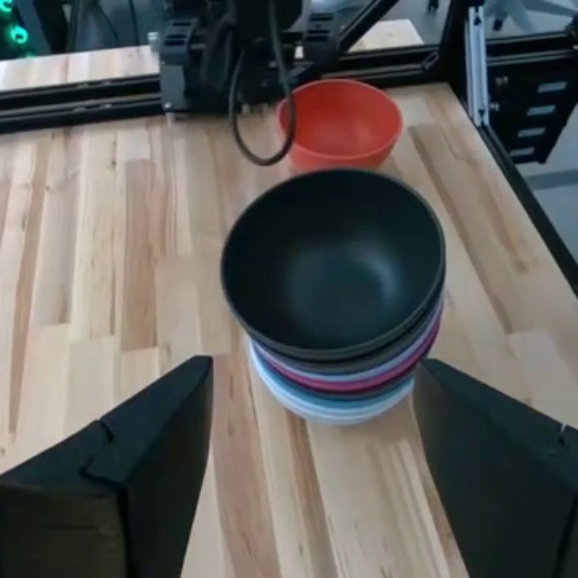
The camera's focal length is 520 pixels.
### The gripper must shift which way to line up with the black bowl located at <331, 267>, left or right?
right

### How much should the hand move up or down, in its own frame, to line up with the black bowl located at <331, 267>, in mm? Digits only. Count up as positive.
-62

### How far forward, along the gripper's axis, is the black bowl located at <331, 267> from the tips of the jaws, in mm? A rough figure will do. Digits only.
286

